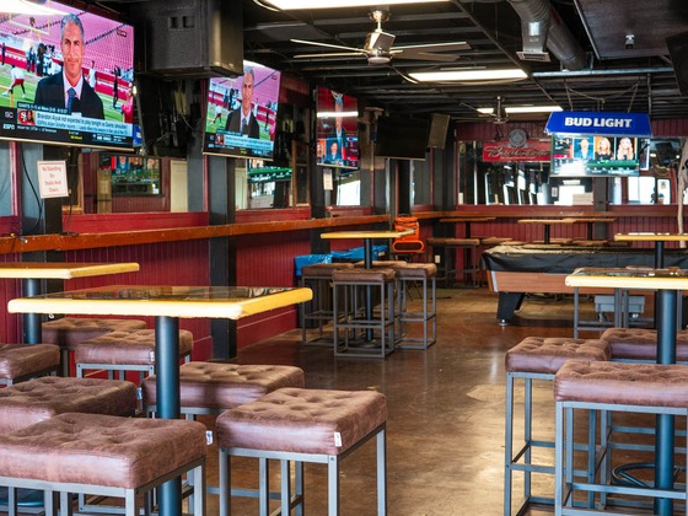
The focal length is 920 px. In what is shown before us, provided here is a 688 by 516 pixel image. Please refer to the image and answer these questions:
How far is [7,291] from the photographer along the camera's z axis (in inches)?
229

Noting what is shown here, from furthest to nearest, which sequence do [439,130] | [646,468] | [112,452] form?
[439,130] → [646,468] → [112,452]

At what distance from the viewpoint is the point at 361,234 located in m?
8.90

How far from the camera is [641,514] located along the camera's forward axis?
4180mm

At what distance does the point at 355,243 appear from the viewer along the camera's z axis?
12.5 meters

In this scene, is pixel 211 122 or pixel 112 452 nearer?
pixel 112 452

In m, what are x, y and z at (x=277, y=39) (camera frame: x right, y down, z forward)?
(-0.59, -1.94, 8.20)

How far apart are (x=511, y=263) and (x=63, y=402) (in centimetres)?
777

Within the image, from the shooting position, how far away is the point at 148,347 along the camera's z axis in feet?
14.4

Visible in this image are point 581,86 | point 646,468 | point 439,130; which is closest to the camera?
point 646,468

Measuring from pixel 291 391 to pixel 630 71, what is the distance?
802cm

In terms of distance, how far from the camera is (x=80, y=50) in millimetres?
5900

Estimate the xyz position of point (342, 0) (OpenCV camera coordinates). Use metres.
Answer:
(-0.01, -1.69, 6.07)

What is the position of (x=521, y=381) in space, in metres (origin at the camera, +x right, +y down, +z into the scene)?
(1.41, 0.98, 7.29)

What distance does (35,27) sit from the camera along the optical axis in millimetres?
5477

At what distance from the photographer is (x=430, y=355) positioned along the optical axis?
28.1 feet

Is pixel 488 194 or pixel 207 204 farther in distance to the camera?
pixel 488 194

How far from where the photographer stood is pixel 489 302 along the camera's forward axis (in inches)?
505

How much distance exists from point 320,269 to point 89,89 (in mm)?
3553

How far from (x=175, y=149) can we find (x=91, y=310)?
15.5ft

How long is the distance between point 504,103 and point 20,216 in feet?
29.5

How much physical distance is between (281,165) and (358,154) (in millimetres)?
1852

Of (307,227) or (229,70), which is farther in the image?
(307,227)
